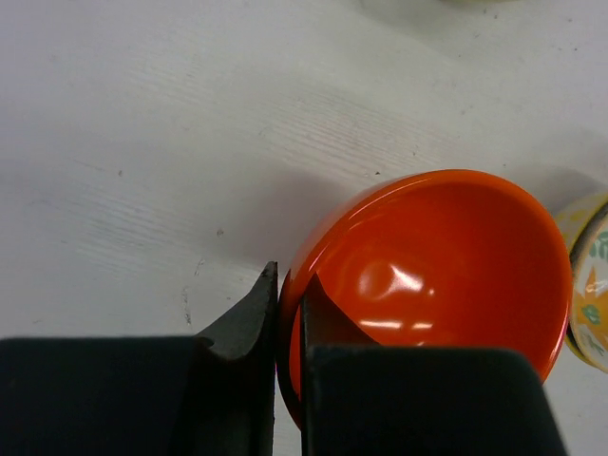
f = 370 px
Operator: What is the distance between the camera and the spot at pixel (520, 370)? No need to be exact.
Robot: approximately 3 cm
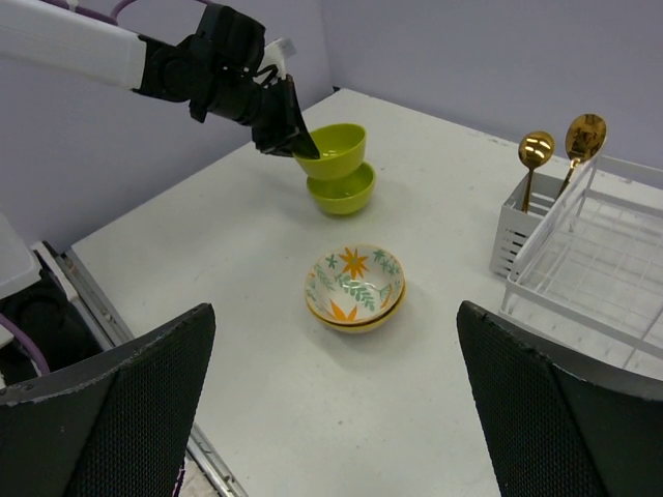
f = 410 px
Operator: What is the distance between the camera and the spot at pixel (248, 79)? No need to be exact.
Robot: approximately 51 cm
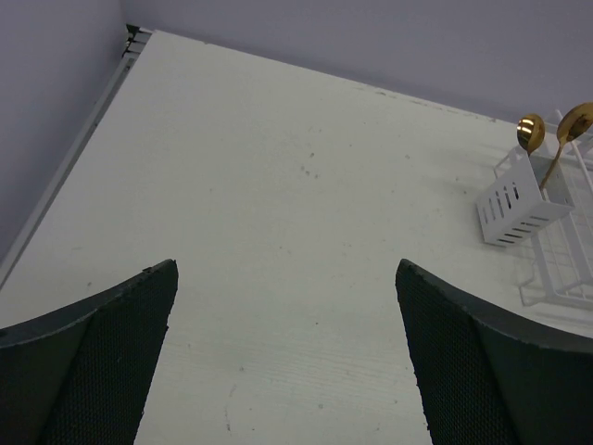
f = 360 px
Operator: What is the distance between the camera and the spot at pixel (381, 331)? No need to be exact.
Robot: approximately 44 cm
